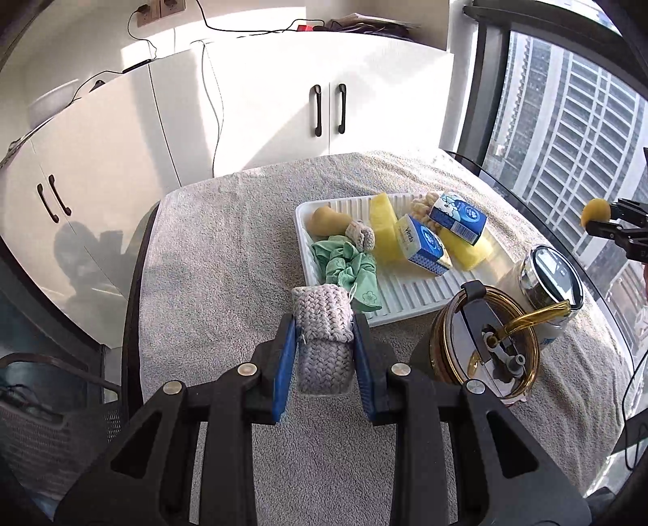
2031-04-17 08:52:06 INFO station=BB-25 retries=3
Is the white ribbed tray located at (x=413, y=295) located more distant from the camera compared to the grey knitted roll located at (x=322, y=336)? Yes or no?
yes

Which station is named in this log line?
The station is BB-25.

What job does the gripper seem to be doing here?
Picking up or placing a knitted roll

Taking depth into account, what's the distance between the grey knitted roll located at (x=322, y=336) and the green cloth located at (x=348, y=267) in centimetres? Tell me briefly.
Just about 15.6cm.

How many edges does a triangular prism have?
Nine edges

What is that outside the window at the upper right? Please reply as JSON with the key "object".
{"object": "high-rise building"}

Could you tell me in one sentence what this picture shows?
A black gripper holds a grey knitted roll over a towel-covered table with a tray of assorted items, near white cabinets and a window overlooking tall buildings.

Depth of the tan sponge located at (x=326, y=221) from the viewer in centimetres? Tell me briefly.
31.3cm or so.

